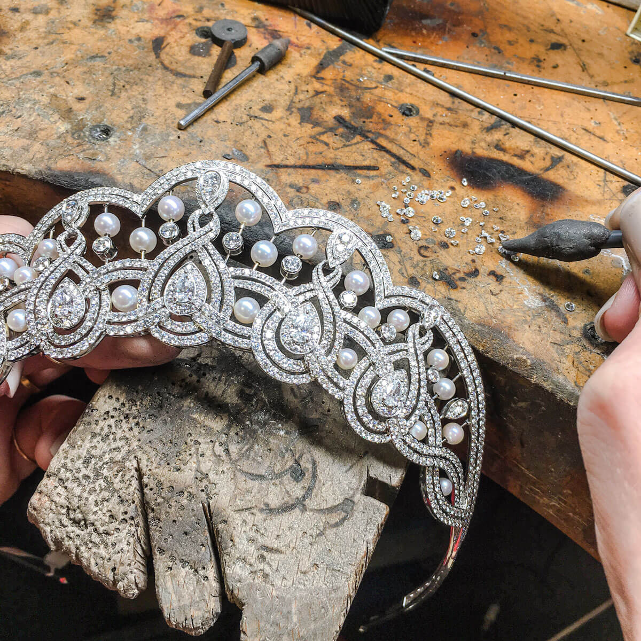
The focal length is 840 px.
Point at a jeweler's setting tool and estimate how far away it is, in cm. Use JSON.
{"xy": [567, 241], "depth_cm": 22.8}
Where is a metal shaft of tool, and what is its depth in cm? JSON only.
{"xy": [219, 95], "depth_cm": 27.1}
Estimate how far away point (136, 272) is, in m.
0.215
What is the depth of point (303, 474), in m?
0.221
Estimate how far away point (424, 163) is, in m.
0.267
